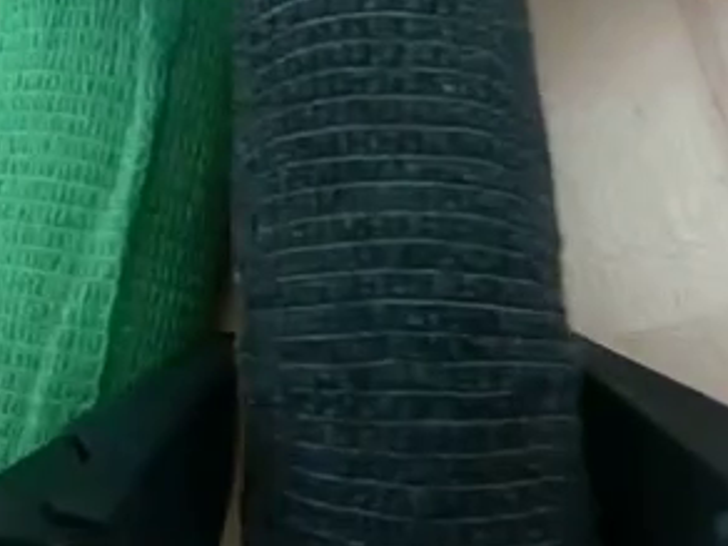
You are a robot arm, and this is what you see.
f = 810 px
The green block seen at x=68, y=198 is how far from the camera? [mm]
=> 91
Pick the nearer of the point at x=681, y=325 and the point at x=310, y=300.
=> point at x=310, y=300
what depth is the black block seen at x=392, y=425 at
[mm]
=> 81
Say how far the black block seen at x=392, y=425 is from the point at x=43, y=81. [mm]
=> 57
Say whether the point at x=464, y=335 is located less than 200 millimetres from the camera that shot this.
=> Yes
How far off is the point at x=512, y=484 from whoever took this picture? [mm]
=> 82
